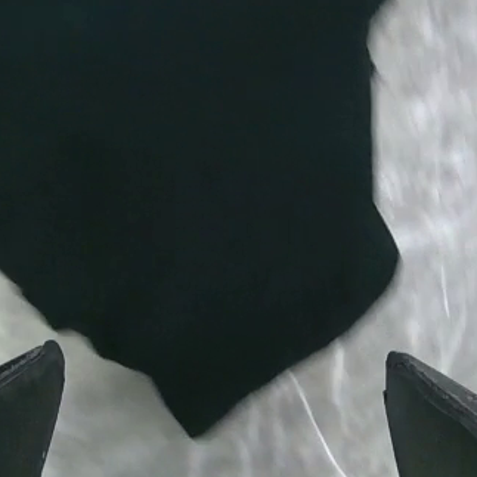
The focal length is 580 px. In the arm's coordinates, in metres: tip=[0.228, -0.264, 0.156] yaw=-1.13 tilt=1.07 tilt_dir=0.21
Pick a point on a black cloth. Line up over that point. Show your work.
Black cloth: pixel (133, 112)
Where the gripper would land: (117, 366)
Error right in the picture ≈ 0.001 m
Error up in the picture ≈ 0.128 m
Picture right, in the arm's axes = (cos(yaw), sin(yaw)) = (cos(-1.13), sin(-1.13)) = (0.427, -0.904)
Picture up, in the arm's axes = (-sin(yaw), cos(yaw)) = (0.904, 0.427)
Move = error right * picture right + error up * picture up = 0.001 * (0.427, -0.904) + 0.128 * (0.904, 0.427) = (0.116, 0.054) m
Target = tip + move = (0.228, -0.264) + (0.116, 0.054) = (0.344, -0.210) m
Length of the move = sqrt(0.116^2 + 0.054^2) = 0.128 m
Lined up to begin with (within 0.02 m)? 0.128 >= 0.02, so no
